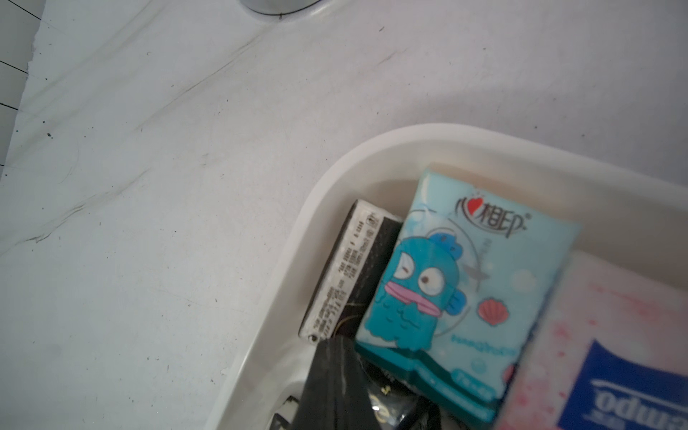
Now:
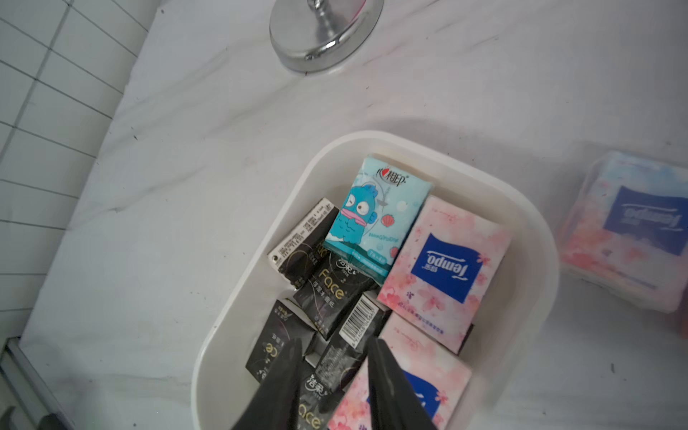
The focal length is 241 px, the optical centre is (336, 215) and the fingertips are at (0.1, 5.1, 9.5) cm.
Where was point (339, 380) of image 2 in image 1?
out of view
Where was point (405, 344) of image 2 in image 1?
out of view
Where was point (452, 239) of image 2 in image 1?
[654, 359]
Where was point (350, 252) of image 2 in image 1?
[413, 367]
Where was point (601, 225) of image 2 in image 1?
out of view
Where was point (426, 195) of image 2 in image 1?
[567, 252]
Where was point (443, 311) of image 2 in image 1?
out of view
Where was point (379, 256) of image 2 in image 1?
[478, 384]
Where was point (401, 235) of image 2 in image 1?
[520, 340]
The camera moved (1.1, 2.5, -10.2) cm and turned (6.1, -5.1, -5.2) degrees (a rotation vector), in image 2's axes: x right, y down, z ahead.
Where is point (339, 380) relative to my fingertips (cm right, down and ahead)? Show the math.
In image 1: out of view, so can't triangulate
Depth ≈ 16.6 cm
Right of the camera ≈ 0.2 cm
Down from the camera ≈ 10.6 cm
Offset = (right, down, depth) − fingertips = (0.2, 10.6, 16.6) − (0.1, 5.1, 9.5) = (0.1, 5.5, 7.1) cm
Between the fingers? no
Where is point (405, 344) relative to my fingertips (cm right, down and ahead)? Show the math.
In image 1: out of view, so can't triangulate
Depth ≈ 14.6 cm
Right of the camera ≈ 4.2 cm
Down from the camera ≈ 7.3 cm
Offset = (right, down, depth) − fingertips = (4.2, 7.3, 14.6) − (0.1, 5.1, 9.5) = (4.1, 2.2, 5.1) cm
Between the fingers? no
